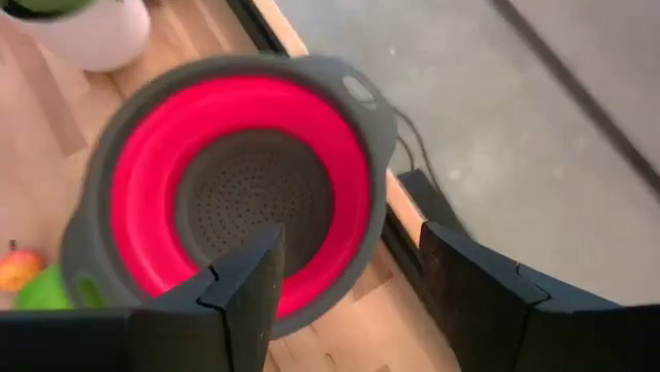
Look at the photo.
The red apple at (22, 264) lies to the gripper's left.
The forward distance from the fingertips along the gripper's axis to the red apple at (22, 264) is 12.2 cm.
